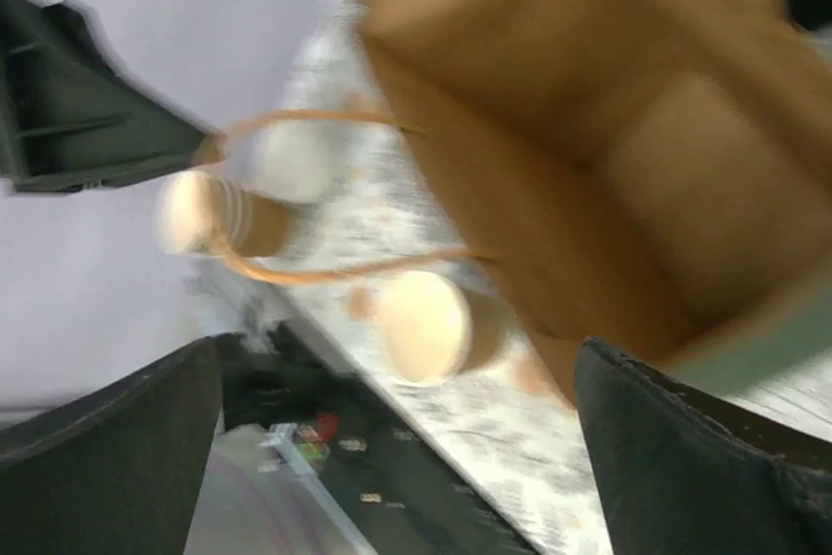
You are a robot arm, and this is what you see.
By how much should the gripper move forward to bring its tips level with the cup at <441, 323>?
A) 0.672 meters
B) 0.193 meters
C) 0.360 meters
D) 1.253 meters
B
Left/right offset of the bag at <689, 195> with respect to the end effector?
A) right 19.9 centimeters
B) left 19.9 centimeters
A
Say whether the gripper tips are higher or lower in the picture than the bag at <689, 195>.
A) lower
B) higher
A
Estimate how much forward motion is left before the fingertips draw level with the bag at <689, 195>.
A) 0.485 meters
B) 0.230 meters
B
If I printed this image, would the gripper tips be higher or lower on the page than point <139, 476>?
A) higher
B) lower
A
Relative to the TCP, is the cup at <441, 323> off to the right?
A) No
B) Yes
B
